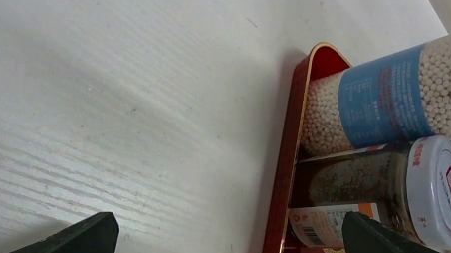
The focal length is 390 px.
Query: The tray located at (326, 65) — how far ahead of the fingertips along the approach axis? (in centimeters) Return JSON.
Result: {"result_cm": 17.4}
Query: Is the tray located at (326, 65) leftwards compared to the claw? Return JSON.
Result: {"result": false}
